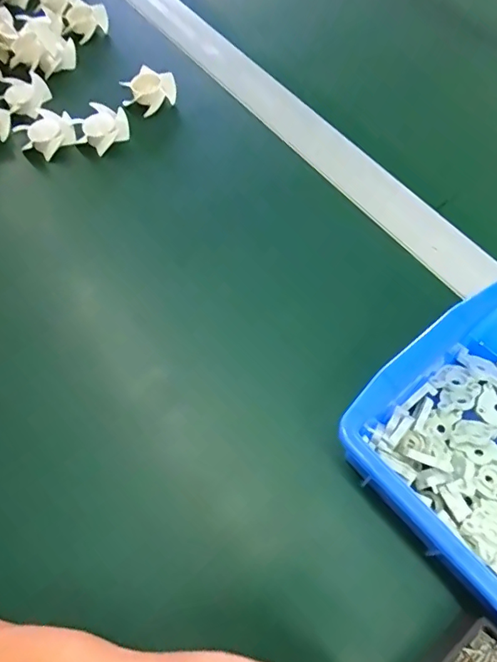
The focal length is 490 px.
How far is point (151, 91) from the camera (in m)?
0.411
